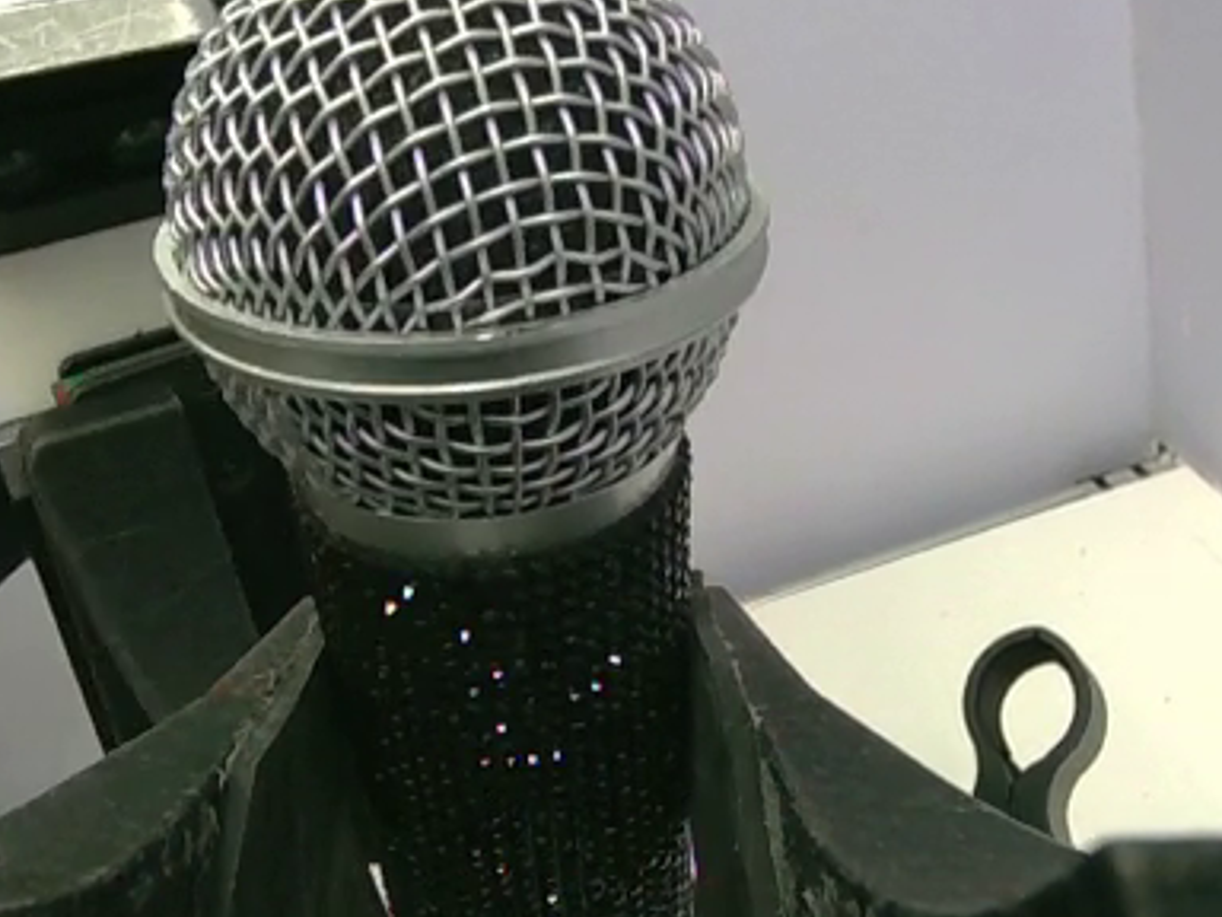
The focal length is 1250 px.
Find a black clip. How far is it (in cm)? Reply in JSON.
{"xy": [1035, 791], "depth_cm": 42.7}
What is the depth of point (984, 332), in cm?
88.7
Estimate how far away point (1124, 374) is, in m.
0.923
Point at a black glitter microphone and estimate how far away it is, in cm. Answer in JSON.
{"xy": [463, 237], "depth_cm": 9.4}
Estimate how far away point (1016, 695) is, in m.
0.765
